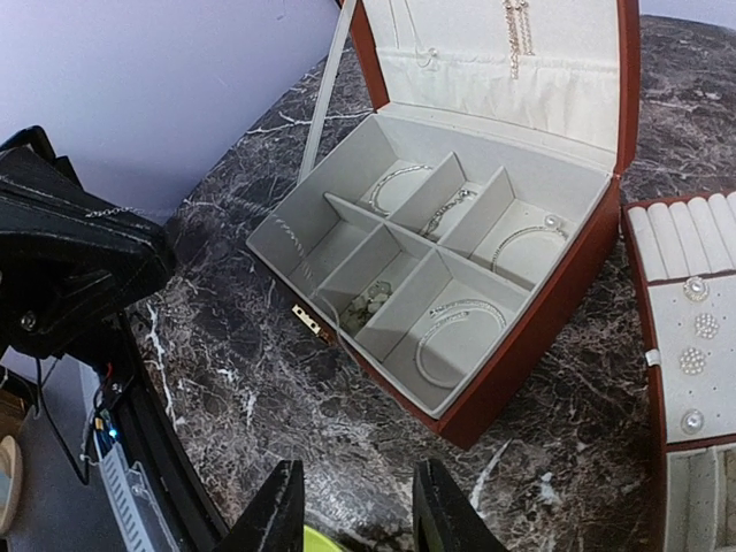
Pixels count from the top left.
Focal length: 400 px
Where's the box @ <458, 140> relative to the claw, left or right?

right

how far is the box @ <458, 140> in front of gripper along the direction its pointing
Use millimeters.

237 millimeters

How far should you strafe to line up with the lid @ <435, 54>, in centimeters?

5.7 centimeters to the right

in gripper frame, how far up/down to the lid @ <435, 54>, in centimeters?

12.5 centimeters up

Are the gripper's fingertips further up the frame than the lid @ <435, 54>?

no

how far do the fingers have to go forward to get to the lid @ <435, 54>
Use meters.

0.244 meters

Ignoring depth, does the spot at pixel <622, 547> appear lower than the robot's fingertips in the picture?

yes

